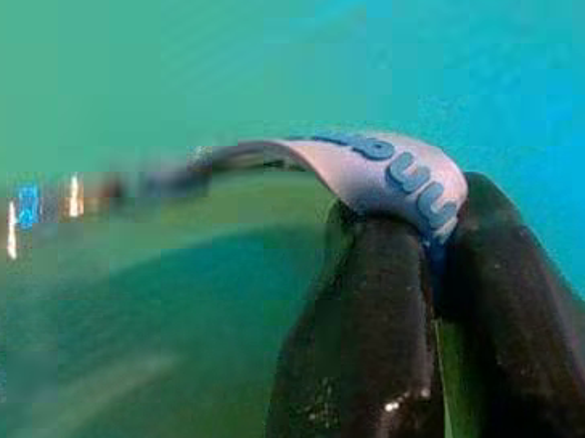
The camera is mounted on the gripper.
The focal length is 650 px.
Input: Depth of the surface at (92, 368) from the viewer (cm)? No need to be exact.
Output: 11 cm
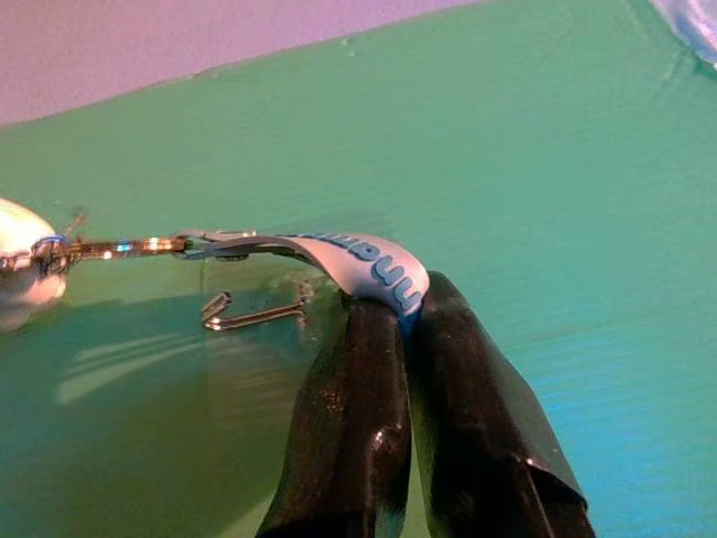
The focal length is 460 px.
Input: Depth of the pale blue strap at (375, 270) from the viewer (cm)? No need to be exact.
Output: 9 cm
